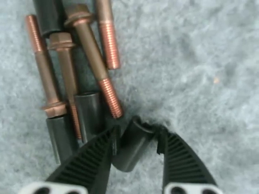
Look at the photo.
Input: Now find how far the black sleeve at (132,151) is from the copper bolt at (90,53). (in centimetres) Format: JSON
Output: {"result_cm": 6.8}
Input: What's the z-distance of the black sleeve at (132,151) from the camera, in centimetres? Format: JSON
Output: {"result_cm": 11.8}
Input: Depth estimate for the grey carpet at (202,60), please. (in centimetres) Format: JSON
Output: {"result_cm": 10.6}
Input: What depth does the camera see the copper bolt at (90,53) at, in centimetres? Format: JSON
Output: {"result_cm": 11.6}
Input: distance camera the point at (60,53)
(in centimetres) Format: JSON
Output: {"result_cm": 11.9}
